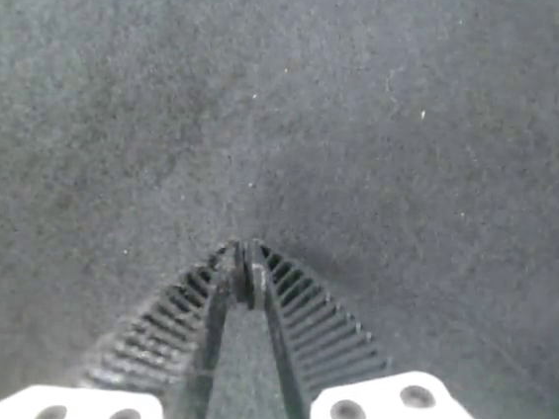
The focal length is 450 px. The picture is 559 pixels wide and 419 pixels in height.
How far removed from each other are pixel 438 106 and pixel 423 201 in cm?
2.7

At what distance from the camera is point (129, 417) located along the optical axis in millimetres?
74

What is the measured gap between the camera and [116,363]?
8.6 cm

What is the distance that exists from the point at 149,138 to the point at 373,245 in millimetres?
73

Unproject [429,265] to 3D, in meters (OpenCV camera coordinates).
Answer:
(0.044, 0.016, 0.132)

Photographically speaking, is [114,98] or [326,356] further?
[114,98]

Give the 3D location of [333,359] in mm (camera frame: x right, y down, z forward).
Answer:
(10, 29, 88)

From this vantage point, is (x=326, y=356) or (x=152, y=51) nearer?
(x=326, y=356)

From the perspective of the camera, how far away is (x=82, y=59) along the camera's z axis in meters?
0.131

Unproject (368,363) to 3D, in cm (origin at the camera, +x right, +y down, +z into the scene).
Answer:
(1.7, 2.9, 8.7)

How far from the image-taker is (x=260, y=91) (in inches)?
5.08

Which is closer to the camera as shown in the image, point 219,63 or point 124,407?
point 124,407

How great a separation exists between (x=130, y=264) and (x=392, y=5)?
10.7 centimetres

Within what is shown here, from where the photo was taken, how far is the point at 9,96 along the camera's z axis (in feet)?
0.438

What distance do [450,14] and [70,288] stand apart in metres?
0.137

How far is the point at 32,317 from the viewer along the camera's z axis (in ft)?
0.463

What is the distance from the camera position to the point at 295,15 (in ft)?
0.413

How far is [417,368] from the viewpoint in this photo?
0.448 feet

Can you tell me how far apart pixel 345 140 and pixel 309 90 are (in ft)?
0.059

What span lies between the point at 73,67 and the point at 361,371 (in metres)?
0.114

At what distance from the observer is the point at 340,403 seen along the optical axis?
77mm
